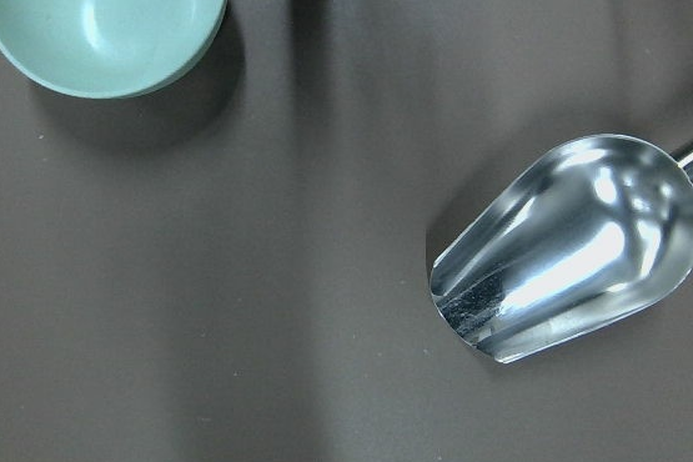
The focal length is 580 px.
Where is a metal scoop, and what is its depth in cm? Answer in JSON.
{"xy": [592, 235], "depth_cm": 32.3}
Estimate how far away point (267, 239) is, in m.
0.352
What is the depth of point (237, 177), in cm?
35.5
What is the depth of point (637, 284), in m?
0.315
